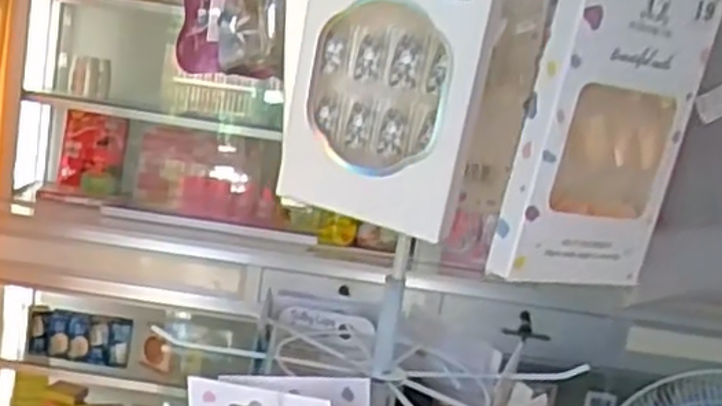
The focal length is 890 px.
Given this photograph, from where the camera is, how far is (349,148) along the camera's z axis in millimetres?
345

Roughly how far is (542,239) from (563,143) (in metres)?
0.04

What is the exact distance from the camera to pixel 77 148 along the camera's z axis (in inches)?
81.36

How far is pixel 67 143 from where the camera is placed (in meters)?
2.08

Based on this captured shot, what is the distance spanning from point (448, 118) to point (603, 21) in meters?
0.06

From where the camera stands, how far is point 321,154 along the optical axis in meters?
0.35

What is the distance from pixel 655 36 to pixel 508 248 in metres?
0.09

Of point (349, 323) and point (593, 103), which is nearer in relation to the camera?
point (593, 103)

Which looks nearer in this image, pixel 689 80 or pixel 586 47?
pixel 586 47

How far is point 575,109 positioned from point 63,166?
192.0cm

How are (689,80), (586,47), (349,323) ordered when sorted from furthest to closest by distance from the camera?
(349,323)
(689,80)
(586,47)

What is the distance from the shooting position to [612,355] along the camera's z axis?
196.9cm

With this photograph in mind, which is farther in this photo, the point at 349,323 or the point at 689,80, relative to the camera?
the point at 349,323

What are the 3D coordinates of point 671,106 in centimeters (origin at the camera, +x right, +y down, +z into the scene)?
(11.3, -3.5, 35.1)

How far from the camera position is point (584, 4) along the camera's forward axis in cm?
31.4

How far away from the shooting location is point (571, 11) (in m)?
0.32

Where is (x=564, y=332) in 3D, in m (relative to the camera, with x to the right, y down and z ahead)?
(0.407, 0.266, 1.876)

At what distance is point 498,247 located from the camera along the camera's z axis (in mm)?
335

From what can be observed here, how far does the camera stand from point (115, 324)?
6.001 feet

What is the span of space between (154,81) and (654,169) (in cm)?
182.1

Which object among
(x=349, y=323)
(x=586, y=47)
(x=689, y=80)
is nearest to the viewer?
(x=586, y=47)

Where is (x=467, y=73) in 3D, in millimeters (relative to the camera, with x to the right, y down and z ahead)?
(35, -44, 317)

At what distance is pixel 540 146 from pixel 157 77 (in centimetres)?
183.7
